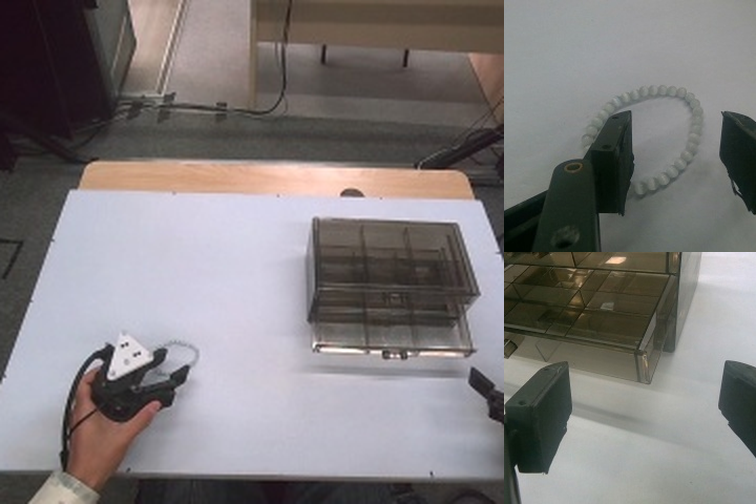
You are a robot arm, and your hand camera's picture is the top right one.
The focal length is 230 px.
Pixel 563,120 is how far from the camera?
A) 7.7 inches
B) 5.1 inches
B
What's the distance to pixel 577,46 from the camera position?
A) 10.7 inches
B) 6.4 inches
B
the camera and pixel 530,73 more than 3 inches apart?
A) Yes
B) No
A
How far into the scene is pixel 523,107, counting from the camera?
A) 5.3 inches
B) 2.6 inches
A
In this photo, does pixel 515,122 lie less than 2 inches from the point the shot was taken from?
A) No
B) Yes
A
